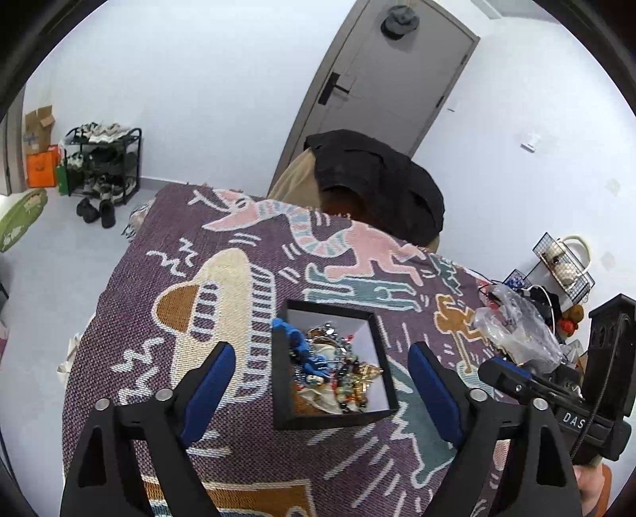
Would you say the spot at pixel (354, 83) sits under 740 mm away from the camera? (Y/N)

N

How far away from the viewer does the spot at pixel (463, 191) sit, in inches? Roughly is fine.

approx. 45 in

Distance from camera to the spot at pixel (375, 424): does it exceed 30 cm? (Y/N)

N

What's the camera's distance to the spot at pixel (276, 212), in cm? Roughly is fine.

approx. 42 cm

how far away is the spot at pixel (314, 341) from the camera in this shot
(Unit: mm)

approx. 258 mm

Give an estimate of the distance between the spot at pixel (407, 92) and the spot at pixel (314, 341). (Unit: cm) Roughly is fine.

approx. 172 cm

